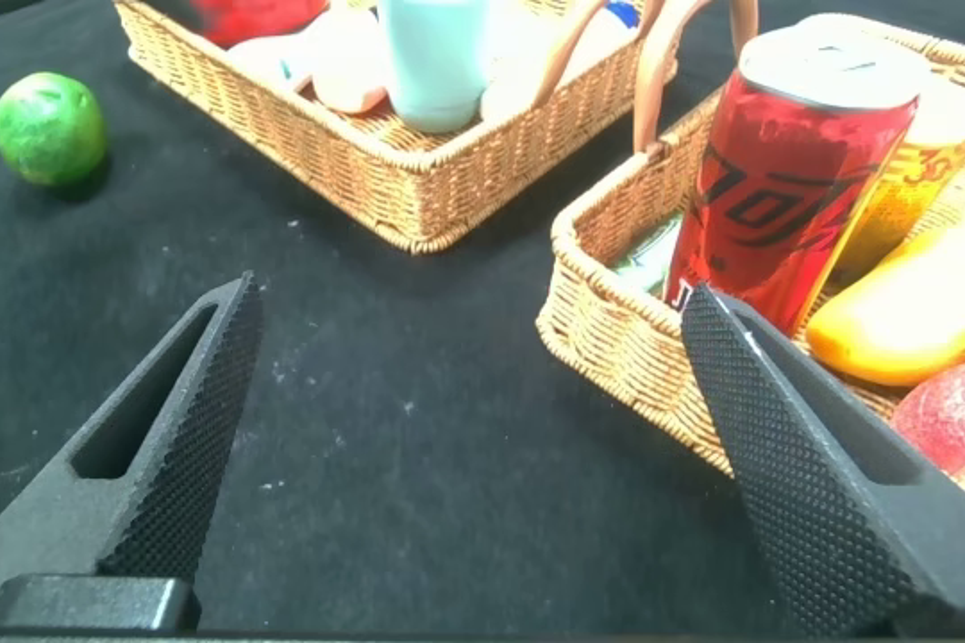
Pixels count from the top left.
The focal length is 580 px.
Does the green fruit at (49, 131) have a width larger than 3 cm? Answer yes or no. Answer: yes
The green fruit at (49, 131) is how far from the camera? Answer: It's roughly 37.3 cm from the lens.
